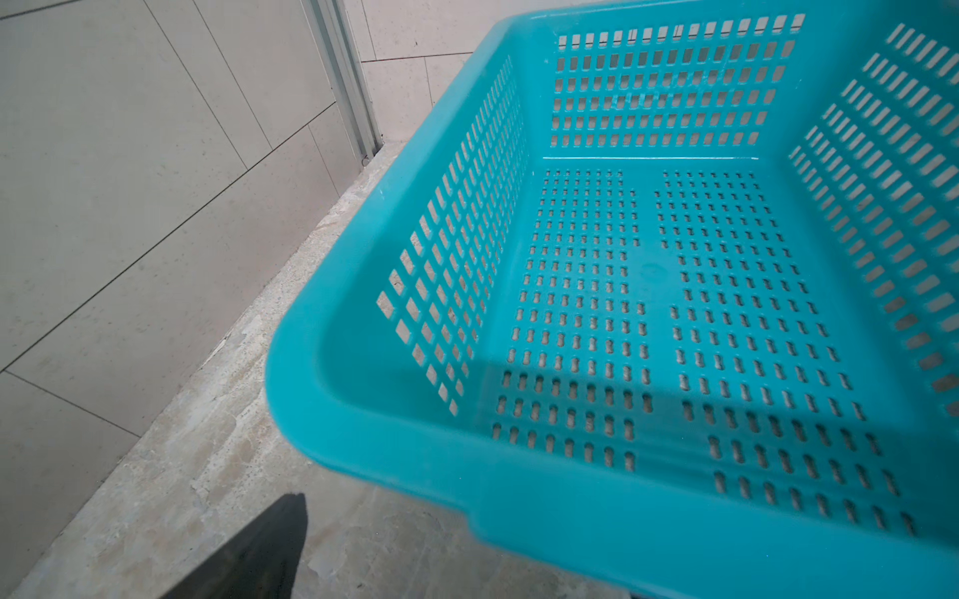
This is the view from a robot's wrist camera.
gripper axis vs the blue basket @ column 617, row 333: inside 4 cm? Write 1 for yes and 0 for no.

0

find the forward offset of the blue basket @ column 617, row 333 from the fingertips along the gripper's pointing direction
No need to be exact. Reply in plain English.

10 cm more.

